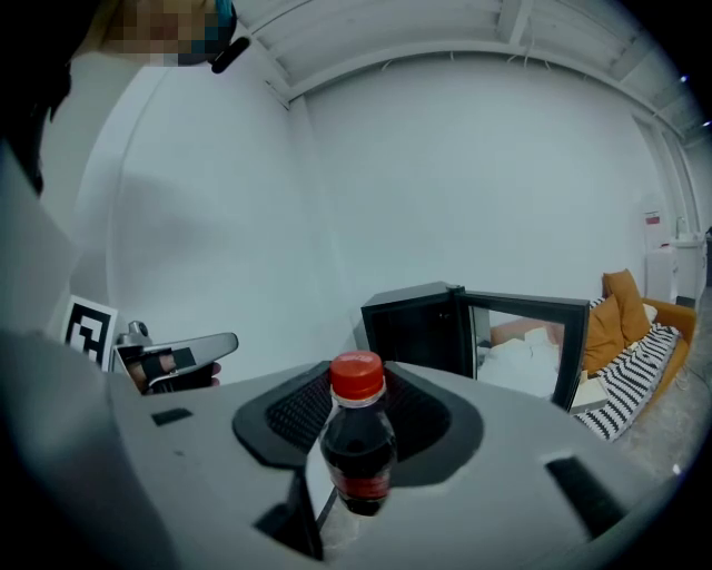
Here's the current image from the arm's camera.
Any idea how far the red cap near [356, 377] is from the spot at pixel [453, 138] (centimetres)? Close to 131.6 cm.
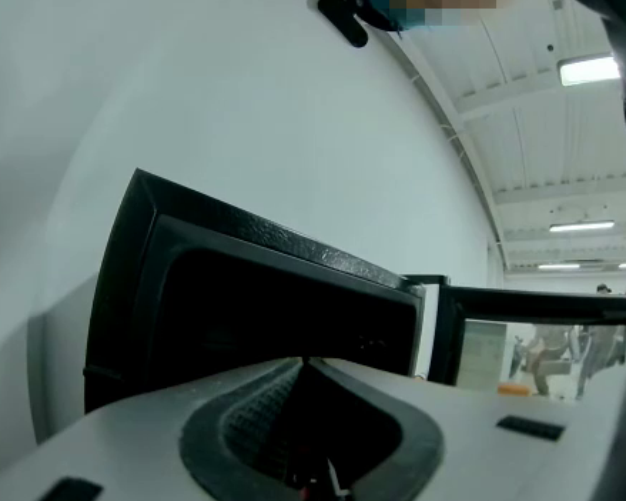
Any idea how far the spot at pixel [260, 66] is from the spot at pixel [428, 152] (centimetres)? Close to 138.3 cm.
